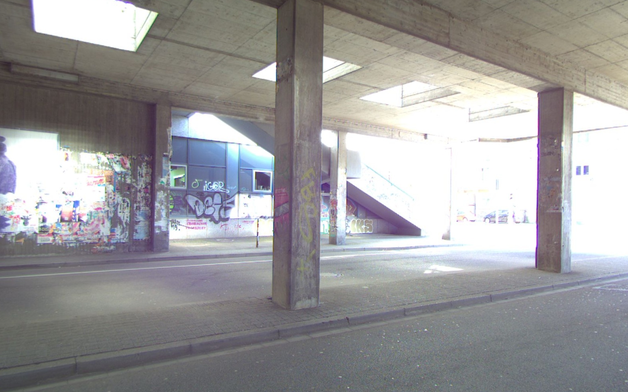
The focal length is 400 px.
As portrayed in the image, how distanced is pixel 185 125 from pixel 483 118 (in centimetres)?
1196

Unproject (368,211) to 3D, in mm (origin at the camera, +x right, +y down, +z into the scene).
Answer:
(2963, 842, 21917)

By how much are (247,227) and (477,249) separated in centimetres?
946

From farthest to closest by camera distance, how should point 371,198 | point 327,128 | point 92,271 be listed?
point 371,198
point 327,128
point 92,271

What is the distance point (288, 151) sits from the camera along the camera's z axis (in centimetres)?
521

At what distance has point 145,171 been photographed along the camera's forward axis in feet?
39.3

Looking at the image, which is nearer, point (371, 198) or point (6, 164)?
point (6, 164)

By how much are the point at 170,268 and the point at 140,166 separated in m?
4.33

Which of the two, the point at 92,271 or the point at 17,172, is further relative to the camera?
the point at 17,172

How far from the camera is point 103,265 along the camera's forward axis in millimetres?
9144

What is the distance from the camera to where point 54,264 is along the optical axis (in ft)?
31.1

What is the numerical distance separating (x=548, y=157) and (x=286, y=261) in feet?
24.1

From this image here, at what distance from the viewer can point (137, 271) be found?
8.46 m

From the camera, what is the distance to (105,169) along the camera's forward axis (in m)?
11.3

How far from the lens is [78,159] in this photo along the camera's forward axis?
10929 mm

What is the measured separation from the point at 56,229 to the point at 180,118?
688 cm

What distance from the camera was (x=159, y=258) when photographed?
1071 cm

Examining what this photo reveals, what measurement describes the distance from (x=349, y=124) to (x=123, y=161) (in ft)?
28.6

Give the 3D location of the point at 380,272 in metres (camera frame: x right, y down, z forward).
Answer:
(1.44, 1.62, 8.80)

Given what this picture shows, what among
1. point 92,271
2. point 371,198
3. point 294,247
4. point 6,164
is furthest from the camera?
point 371,198

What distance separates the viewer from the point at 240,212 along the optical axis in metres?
17.5

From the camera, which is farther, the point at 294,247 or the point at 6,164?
the point at 6,164

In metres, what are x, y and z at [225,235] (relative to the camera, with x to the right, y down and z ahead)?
(-3.82, 1.65, 16.73)
